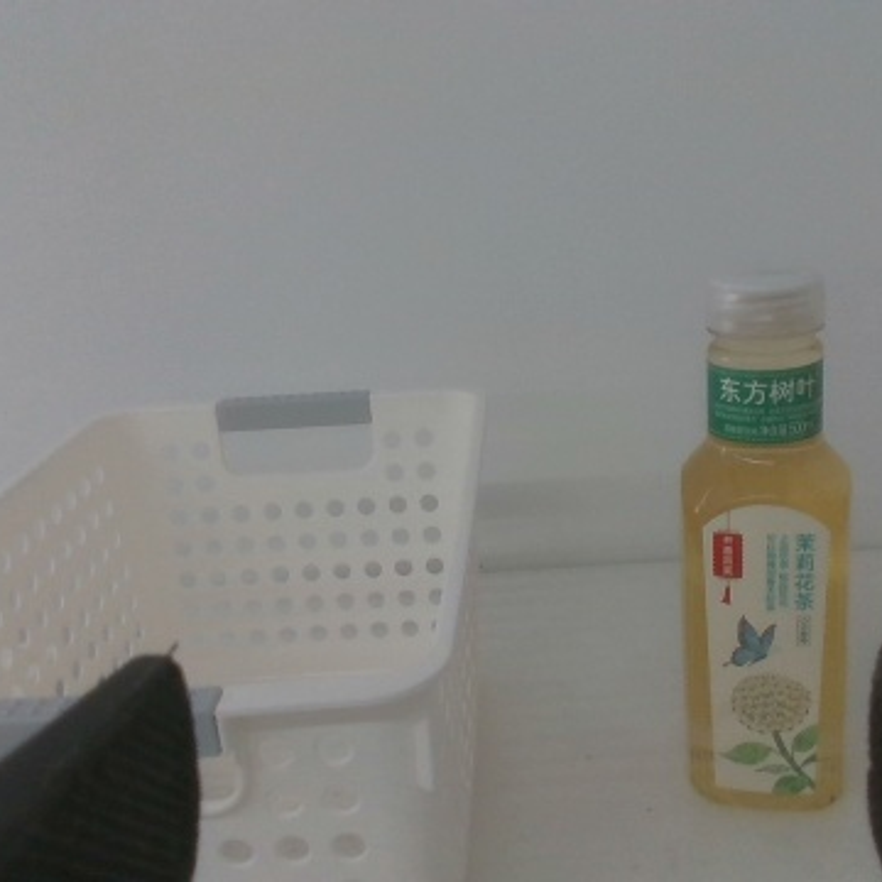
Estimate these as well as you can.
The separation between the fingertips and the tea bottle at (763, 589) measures 29 centimeters.
